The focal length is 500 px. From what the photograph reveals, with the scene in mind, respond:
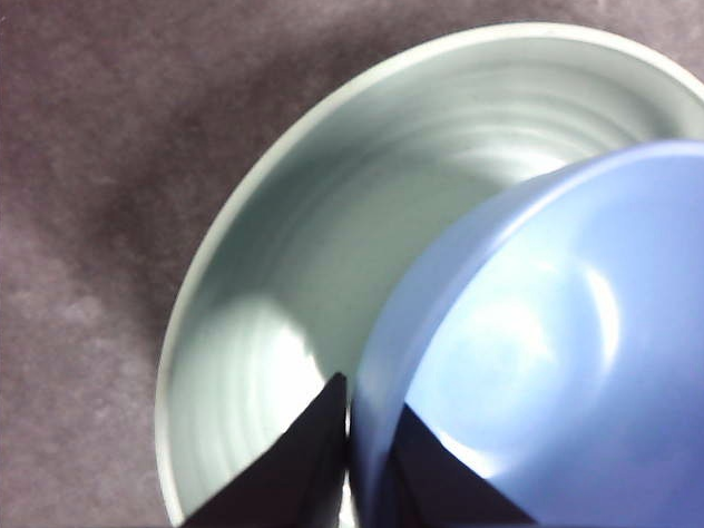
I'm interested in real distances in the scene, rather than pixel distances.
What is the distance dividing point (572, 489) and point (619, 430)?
0.91 inches

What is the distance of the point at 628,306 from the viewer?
15.1 cm

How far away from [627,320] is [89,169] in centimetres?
15.6

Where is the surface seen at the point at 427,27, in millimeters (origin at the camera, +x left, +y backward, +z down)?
(-21, -141, -66)

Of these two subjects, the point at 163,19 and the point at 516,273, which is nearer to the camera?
the point at 163,19

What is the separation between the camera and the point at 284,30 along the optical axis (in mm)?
132

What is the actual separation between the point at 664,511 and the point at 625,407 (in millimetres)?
30

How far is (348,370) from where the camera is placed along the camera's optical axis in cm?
15.2

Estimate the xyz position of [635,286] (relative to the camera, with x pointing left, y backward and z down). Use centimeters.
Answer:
(-8.3, -14.7, 0.7)

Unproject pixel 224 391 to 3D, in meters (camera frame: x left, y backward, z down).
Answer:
(0.034, -0.136, 0.034)

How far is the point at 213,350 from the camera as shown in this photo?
0.13m

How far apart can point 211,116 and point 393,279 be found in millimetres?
69

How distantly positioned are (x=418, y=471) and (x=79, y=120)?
0.370 ft

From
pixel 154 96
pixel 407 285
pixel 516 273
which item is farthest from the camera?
pixel 516 273

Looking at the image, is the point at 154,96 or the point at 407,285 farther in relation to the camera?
the point at 154,96

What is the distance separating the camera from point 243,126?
135 mm

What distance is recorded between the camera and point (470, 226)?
3.89 inches

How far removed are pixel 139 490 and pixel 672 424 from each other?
0.16m

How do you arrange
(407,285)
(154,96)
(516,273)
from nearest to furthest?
(407,285), (154,96), (516,273)

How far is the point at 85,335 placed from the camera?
0.449 feet

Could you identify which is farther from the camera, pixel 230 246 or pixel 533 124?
pixel 533 124

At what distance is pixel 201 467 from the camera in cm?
13.5

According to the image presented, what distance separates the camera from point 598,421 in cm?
15.6
